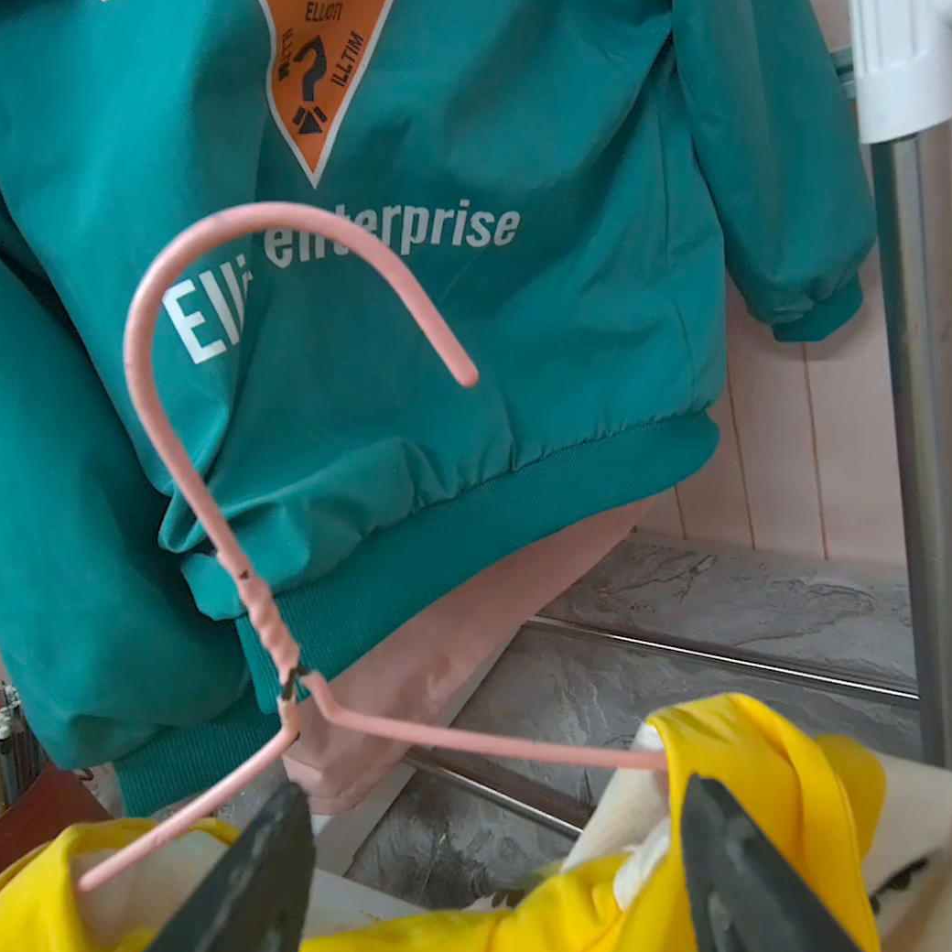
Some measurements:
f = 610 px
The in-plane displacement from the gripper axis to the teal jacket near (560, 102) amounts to 2.4 cm to the right and 10.3 cm up.
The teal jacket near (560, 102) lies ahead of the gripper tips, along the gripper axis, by 27.3 cm.
